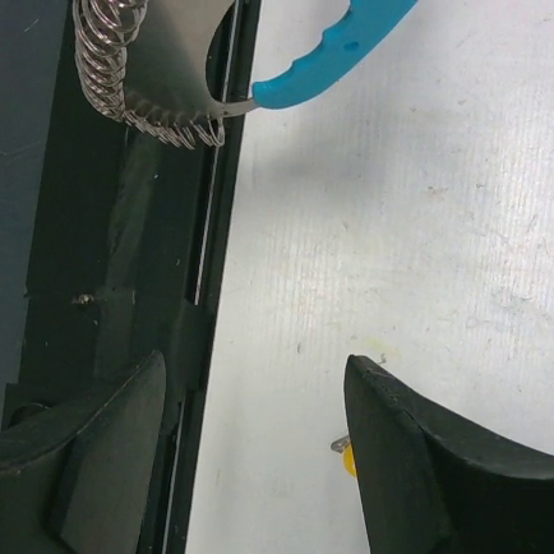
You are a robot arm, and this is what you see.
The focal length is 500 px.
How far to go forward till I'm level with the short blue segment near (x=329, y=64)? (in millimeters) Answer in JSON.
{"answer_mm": 142}
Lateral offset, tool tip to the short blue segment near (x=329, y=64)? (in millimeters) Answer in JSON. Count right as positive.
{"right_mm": 33}
